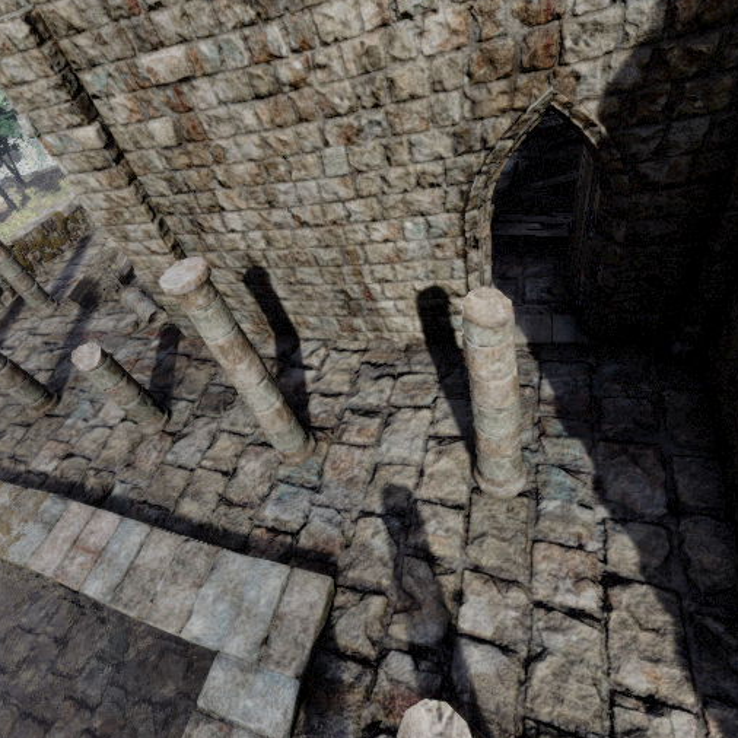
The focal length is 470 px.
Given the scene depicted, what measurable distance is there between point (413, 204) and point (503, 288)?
346cm

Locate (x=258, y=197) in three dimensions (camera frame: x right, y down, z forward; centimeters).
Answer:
(-189, -290, 779)

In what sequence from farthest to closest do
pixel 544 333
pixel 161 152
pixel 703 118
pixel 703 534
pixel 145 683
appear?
pixel 544 333 → pixel 161 152 → pixel 145 683 → pixel 703 534 → pixel 703 118

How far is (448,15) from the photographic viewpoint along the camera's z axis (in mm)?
5316

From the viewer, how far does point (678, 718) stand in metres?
4.94

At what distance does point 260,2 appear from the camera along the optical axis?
18.5 ft

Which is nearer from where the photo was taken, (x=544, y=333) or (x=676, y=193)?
(x=676, y=193)

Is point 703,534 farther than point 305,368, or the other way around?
point 305,368

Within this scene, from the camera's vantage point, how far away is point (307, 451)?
8023 mm

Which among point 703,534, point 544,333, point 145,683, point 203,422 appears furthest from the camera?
point 203,422

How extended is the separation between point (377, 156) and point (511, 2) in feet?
7.69

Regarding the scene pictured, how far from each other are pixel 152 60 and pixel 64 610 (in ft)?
28.4

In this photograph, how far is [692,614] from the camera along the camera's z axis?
5.49 metres

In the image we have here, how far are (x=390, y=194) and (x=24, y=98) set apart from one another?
5938 mm

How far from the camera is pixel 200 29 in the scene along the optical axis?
6030 mm

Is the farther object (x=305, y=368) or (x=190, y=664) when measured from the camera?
(x=305, y=368)

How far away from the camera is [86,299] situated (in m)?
13.7

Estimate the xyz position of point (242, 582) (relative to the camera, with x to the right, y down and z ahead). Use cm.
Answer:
(-181, 303, 650)

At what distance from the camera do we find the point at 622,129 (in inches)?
226

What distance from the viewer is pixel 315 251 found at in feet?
27.5

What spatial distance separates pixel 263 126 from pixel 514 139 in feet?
11.6

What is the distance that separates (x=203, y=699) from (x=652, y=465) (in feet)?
21.7

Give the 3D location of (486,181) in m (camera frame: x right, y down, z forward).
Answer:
(1.60, -2.60, 6.63)
